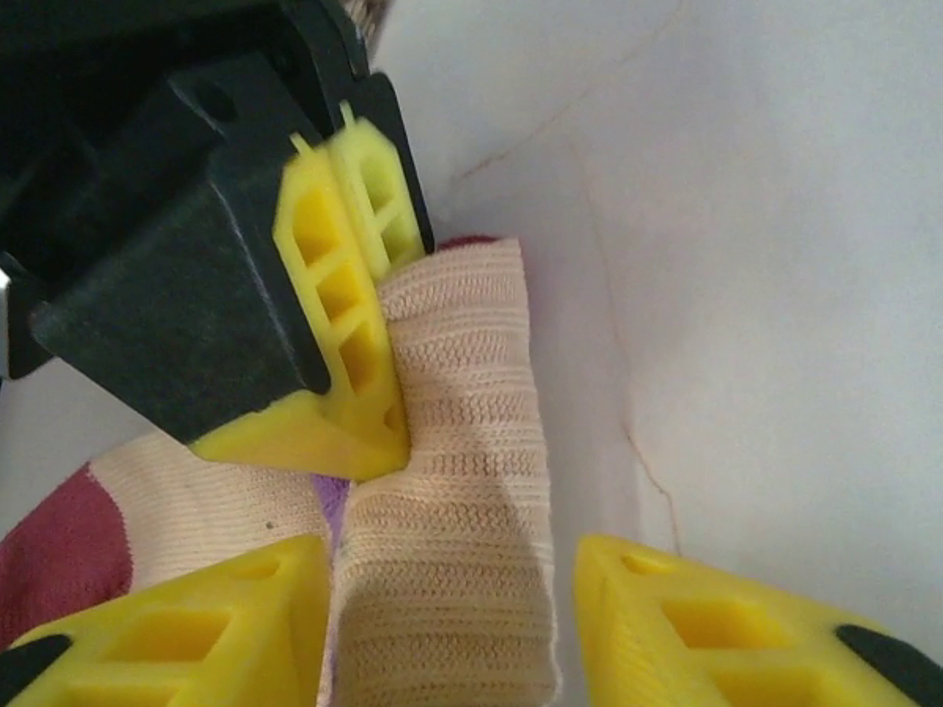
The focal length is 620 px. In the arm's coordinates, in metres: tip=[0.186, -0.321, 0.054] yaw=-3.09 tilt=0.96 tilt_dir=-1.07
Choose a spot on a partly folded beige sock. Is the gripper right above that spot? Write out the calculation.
Partly folded beige sock: pixel (447, 433)
Going straight down, the gripper lands at: (476, 569)
Error right in the image ≈ -0.005 m
Error up in the image ≈ 0.023 m
Image right, in the arm's axes = (cos(yaw), sin(yaw)) = (cos(-3.09), sin(-3.09)) = (-0.999, -0.052)
Image up, in the arm's axes = (-sin(yaw), cos(yaw)) = (0.052, -0.999)
Move = error right × image right + error up × image up = -0.005 × (-0.999, -0.052) + 0.023 × (0.052, -0.999) = (0.006, -0.023) m
Target = tip + move = (0.186, -0.321) + (0.006, -0.023) = (0.192, -0.344) m
Length of the move = √(0.006² + (-0.023)²) = 0.024 m
Lined up (within 0.02 m)? 0.024 ≥ 0.02, so no
